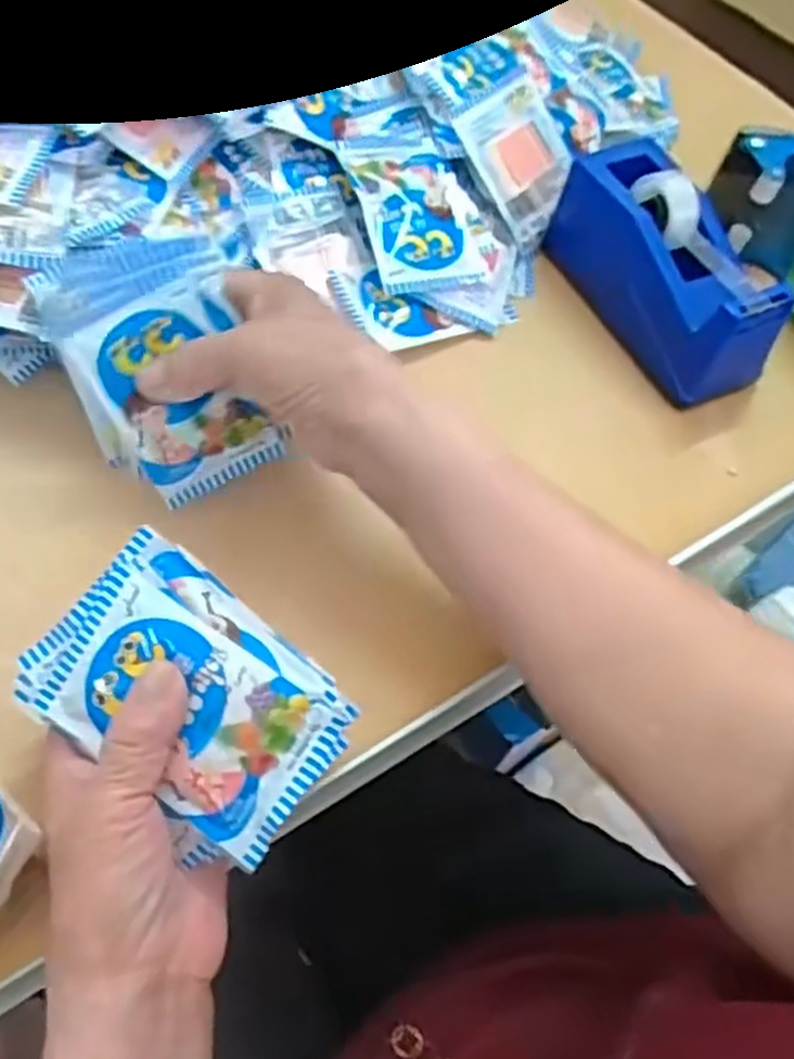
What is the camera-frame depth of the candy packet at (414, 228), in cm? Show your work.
Edges: (396, 145), (447, 288)
Physical size parallel to the image plane: about 9.1 cm
Size in pixels = sqrt((447 - 396)^2 + (288 - 145)^2) = 152 px
Focal length: about 860 px
Depth = focal length * physical size / size in pixels = 860 * 9.1 / 152 = 51.5 cm
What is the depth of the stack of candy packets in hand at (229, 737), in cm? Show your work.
Edges: (74, 601), (295, 809)
Physical size parallel to the image plane: about 12.0 cm
Size in pixels = sqrt((295 - 74)^2 + (809 - 601)^2) = 303 px
Depth = focal length * physical size / size in pixels = 860 * 12.0 / 303 = 34.1 cm
